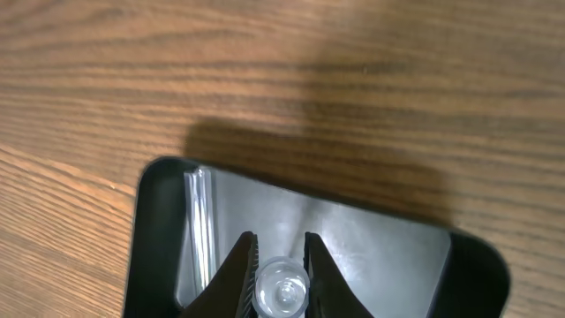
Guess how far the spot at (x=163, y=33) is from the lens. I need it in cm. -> 19.4
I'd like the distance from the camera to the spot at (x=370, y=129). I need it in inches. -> 6.7
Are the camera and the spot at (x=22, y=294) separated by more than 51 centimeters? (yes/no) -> no
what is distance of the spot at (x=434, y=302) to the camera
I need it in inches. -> 6.6
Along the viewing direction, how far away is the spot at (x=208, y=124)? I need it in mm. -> 192
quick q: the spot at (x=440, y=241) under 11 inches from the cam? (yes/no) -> yes
